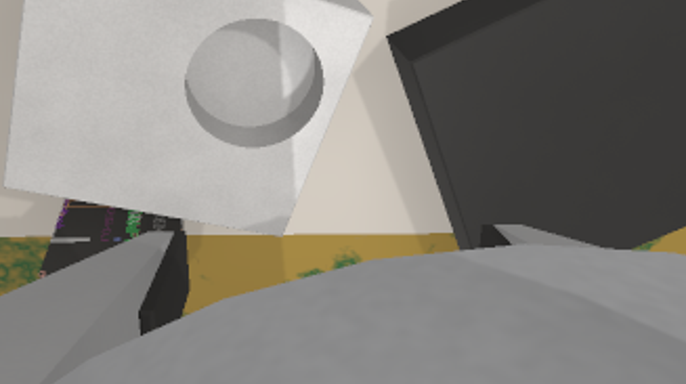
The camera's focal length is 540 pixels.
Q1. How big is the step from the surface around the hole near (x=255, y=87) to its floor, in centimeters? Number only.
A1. 1.2

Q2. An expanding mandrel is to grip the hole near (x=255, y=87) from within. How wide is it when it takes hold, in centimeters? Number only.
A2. 3.6

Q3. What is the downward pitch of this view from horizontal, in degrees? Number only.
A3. 53

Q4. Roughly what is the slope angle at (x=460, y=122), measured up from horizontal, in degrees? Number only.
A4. 0

